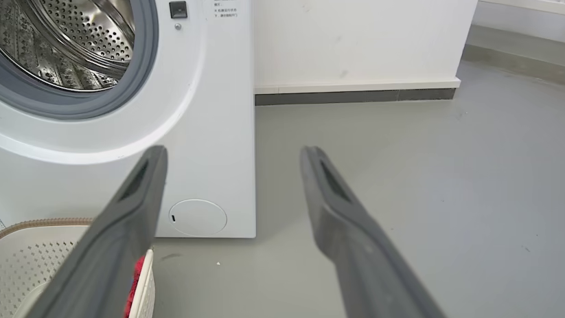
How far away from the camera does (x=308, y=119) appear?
3.626 feet

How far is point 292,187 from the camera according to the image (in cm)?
86.0

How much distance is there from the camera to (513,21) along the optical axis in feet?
4.971

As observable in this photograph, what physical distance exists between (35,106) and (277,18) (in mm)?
713

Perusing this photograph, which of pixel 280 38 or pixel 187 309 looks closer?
pixel 187 309

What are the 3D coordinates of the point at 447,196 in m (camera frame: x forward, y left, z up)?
(0.859, -0.378, -0.086)

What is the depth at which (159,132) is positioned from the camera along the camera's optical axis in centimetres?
52.3

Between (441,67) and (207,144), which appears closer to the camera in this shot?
(207,144)

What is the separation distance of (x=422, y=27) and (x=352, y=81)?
0.250m

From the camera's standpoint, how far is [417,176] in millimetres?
909

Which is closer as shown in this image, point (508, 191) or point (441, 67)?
point (508, 191)

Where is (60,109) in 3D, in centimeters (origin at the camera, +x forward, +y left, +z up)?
(49.6, 35.9, 7.9)

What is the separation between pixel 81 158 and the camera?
543 mm

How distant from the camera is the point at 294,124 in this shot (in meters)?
1.077

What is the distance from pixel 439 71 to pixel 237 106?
2.914 ft

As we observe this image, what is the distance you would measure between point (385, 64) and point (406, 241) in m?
0.597

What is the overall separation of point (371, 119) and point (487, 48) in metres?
0.697

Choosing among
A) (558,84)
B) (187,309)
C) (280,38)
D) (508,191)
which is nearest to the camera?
(187,309)

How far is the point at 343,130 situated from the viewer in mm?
1064

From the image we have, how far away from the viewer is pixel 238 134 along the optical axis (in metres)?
0.529

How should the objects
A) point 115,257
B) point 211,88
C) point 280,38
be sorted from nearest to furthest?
point 115,257 → point 211,88 → point 280,38

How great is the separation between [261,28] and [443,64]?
59.2 centimetres

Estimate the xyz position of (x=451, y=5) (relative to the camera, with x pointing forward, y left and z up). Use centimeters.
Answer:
(102.8, -48.3, 44.4)
